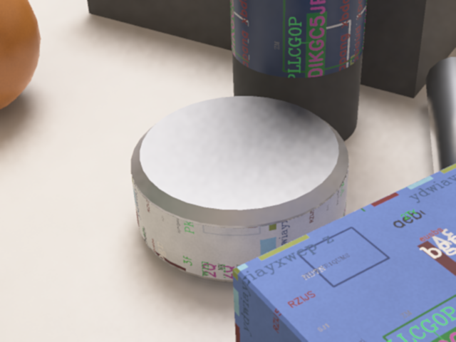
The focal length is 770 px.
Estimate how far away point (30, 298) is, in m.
0.287
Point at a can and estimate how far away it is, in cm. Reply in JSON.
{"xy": [235, 182], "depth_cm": 28.2}
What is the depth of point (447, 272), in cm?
18.7
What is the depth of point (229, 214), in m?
0.269
